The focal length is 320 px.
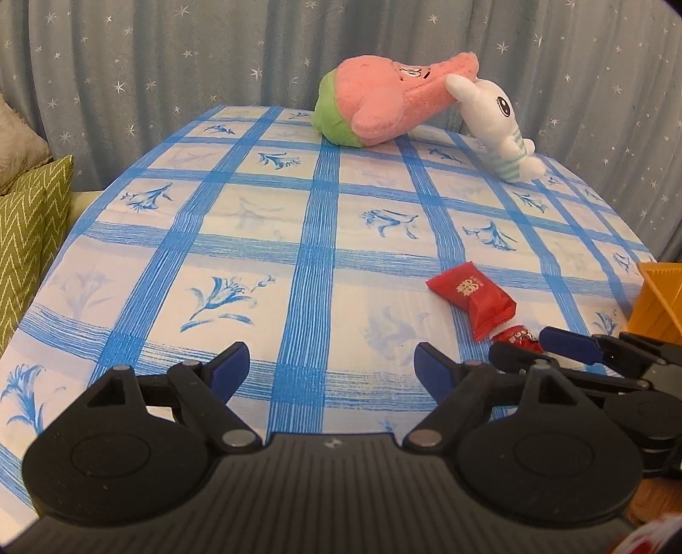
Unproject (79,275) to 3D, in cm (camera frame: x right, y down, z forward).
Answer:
(-20.1, 0.5, 19.4)

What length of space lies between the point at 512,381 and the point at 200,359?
158 millimetres

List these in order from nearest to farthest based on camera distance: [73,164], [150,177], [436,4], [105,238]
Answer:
[105,238] < [150,177] < [436,4] < [73,164]

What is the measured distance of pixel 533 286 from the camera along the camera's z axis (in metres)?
0.24

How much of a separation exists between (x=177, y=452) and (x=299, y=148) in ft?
1.29

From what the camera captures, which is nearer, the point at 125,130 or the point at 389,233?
the point at 389,233

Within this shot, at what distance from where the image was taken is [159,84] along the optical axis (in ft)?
1.77

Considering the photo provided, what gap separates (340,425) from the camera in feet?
0.49

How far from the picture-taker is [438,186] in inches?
14.02

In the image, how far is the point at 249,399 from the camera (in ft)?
0.51

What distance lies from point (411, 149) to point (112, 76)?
0.66 metres

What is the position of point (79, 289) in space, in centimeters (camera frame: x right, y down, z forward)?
(-19.1, 1.5, 18.5)

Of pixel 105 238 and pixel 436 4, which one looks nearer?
pixel 105 238

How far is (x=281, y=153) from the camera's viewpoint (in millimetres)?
375

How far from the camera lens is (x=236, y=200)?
0.939 ft

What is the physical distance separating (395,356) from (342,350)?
0.03m

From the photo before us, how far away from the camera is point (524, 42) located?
0.43 metres

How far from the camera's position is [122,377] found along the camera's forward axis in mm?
76

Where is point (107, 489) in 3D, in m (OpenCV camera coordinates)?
(-0.041, 0.040, 0.036)

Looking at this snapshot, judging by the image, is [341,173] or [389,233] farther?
[341,173]

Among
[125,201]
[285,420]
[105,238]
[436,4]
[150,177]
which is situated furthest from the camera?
[436,4]

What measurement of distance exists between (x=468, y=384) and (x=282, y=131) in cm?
44.6

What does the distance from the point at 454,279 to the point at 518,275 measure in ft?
0.28
